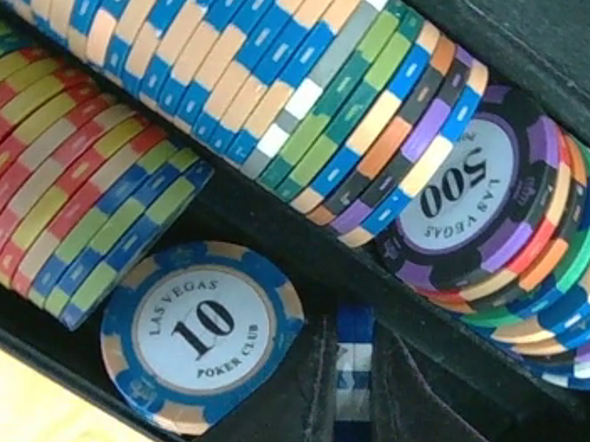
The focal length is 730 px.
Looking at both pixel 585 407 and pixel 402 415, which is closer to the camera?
pixel 402 415

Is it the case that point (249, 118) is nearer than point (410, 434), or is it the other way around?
point (410, 434)

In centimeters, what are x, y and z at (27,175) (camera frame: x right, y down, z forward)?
(-4.2, -0.7, 12.0)

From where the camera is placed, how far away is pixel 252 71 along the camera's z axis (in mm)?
106

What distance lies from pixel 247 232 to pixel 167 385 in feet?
0.11

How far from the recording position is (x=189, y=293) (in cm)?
13.4

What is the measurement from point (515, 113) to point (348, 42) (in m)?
0.03

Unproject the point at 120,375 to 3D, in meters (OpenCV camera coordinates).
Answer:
(-0.031, 0.028, 0.132)

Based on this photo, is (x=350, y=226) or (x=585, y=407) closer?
(x=350, y=226)

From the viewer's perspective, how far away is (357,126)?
10.7cm

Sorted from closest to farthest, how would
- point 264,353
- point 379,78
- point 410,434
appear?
1. point 410,434
2. point 379,78
3. point 264,353

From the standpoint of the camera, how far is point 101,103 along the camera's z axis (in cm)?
12.6

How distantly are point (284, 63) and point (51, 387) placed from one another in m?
0.12

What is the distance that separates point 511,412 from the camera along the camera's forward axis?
15.3 centimetres

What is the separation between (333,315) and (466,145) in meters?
0.05

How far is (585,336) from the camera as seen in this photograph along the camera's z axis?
0.12 metres

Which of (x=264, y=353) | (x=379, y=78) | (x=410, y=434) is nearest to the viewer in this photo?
(x=410, y=434)

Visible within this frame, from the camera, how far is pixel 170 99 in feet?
0.36

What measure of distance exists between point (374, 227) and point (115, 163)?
0.143 feet

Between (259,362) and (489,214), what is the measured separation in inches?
1.93

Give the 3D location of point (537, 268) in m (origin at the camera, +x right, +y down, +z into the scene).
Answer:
(0.040, 0.008, 0.116)

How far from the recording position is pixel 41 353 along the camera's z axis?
13.8cm

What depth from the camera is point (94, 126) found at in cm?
12.3
